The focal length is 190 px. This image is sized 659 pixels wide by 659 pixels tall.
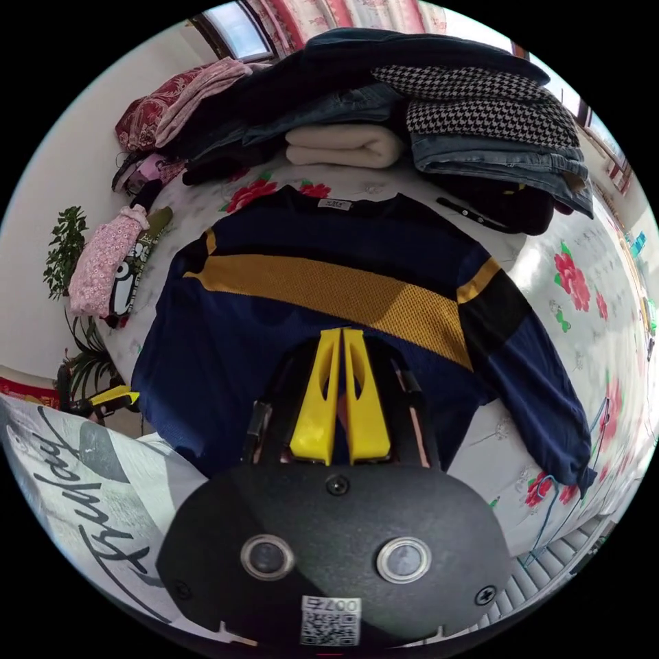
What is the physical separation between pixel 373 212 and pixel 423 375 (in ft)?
0.864

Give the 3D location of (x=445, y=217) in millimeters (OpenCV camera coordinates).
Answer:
(194, -197, 256)

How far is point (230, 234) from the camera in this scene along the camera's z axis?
32.8 centimetres

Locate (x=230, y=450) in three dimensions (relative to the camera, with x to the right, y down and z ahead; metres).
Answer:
(-0.147, 0.170, 0.230)

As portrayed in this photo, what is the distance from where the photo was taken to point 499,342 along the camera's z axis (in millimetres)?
192

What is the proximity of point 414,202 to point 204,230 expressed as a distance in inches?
18.28

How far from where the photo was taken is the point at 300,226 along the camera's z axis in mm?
297

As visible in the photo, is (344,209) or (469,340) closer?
(469,340)

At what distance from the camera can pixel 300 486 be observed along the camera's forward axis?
0.043m

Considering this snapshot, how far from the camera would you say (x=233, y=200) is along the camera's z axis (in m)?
0.374

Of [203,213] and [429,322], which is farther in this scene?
[203,213]

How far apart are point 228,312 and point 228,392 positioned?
0.125m

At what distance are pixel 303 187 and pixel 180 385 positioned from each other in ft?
1.496

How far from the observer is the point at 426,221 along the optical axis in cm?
25.3

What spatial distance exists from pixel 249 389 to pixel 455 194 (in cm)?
47.1

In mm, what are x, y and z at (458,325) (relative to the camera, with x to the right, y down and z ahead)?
(159, -12, 209)

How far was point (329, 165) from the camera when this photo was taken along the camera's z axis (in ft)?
1.108

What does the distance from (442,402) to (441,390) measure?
15mm

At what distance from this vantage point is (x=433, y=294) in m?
0.227

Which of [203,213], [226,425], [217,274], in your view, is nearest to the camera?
[226,425]

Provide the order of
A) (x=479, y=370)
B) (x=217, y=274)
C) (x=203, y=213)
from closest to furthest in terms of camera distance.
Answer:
(x=479, y=370) < (x=217, y=274) < (x=203, y=213)

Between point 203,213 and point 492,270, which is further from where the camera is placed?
point 203,213

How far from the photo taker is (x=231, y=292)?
0.955 feet
